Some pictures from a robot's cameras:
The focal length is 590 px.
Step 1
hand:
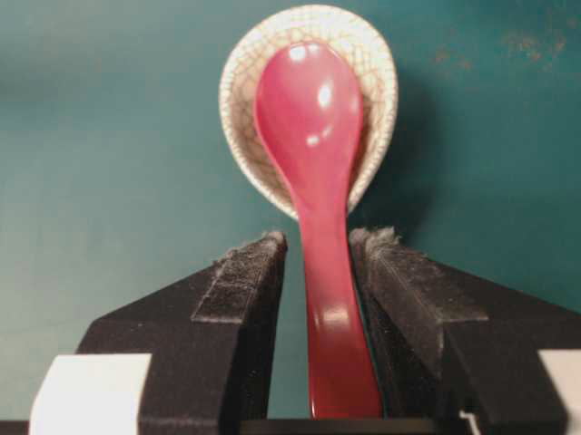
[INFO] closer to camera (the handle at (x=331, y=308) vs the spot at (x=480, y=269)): The handle at (x=331, y=308)
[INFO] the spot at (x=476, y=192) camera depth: 207 mm
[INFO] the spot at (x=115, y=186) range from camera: 238 mm
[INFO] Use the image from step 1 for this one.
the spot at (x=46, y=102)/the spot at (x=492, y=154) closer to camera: The spot at (x=492, y=154)
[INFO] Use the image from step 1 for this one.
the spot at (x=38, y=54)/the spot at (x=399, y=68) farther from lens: The spot at (x=38, y=54)
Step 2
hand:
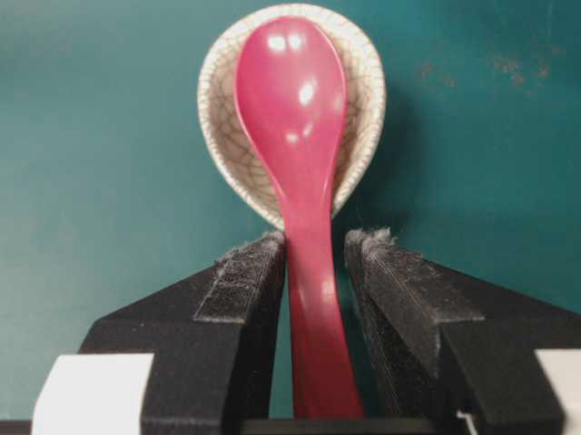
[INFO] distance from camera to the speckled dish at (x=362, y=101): 201 mm
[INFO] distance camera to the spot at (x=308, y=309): 165 mm
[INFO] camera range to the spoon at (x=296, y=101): 199 mm
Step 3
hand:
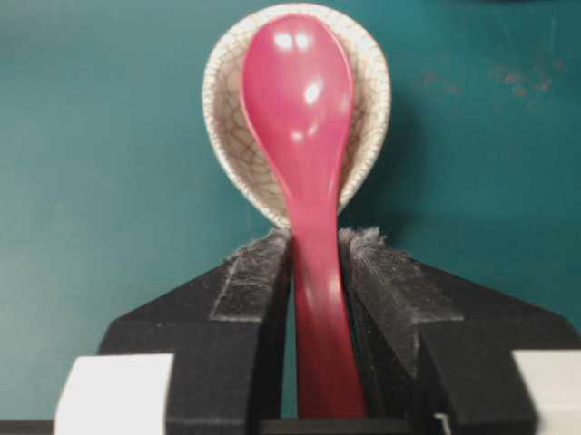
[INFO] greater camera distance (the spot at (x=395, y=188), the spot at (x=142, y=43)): The spot at (x=142, y=43)
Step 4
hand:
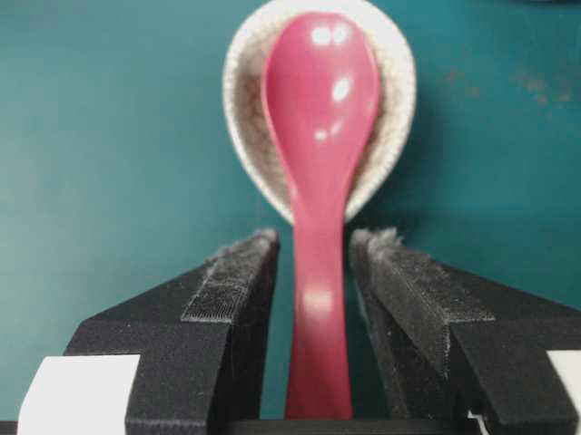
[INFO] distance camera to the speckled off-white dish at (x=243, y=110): 196 mm
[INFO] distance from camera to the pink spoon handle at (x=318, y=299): 169 mm
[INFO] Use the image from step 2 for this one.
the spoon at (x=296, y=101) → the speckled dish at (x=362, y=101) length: 23 mm
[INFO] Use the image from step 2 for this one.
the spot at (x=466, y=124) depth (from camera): 219 mm
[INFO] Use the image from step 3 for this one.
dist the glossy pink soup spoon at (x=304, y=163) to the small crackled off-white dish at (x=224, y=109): 37 mm
